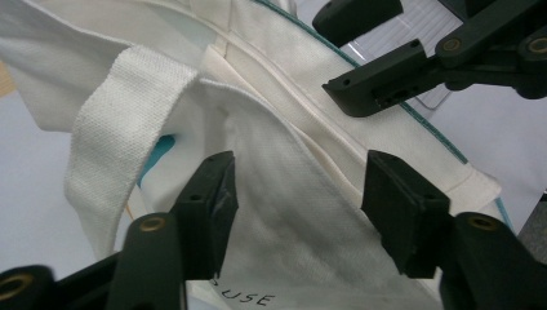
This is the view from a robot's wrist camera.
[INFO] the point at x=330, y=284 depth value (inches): 3.9
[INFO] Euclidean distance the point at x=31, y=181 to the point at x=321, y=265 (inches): 11.8
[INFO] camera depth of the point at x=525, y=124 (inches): 15.5
